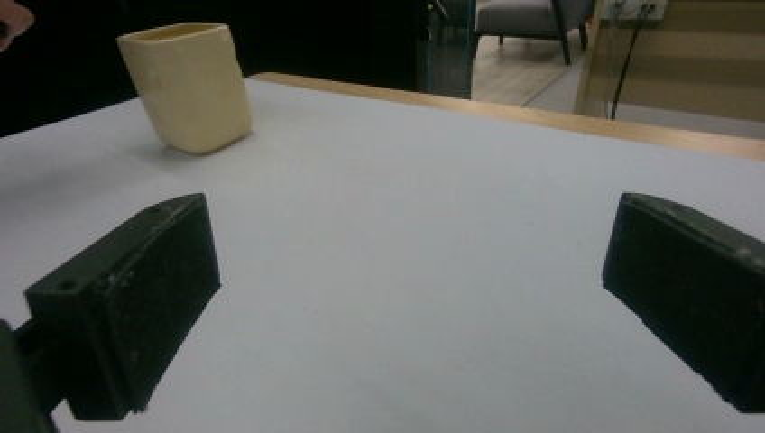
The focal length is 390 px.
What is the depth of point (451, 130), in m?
0.408
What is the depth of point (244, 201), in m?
0.321
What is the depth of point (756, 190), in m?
0.274
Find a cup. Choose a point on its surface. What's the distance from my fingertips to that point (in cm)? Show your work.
Where the fingertips would meet: at (412, 239), depth ≈ 11.2 cm
Cup: at (179, 56), depth ≈ 34.4 cm
Forward = object depth − fingertip depth = 34.4 − 11.2 = 23.2 cm
Right of the fingertips ≈ -18.7 cm
Down from the fingertips ≈ -14.7 cm
Total distance = √(forward² + right² + down²) = √(23.2² + (-18.7)² + (-14.7)²) = 33.2 cm
